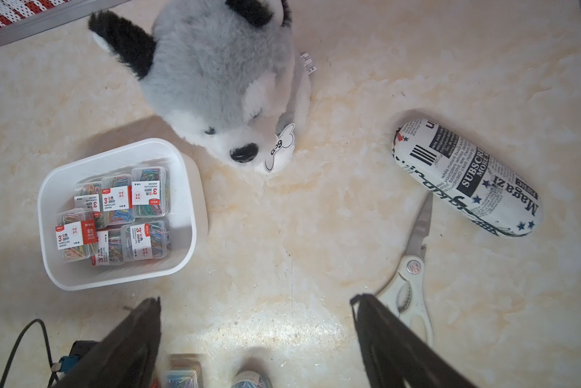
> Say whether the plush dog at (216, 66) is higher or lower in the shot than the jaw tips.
Higher
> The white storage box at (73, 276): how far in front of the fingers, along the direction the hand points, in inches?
About 7.5 inches
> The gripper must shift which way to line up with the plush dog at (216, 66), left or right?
Left
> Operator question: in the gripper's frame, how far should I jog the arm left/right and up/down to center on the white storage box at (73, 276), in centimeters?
Left by 27.1 centimeters, then down by 18.8 centimeters
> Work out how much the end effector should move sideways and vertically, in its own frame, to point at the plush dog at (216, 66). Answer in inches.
Left by 0.9 inches, then up by 3.2 inches
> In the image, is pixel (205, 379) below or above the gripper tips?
Below
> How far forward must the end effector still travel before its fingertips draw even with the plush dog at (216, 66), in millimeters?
About 88 millimeters
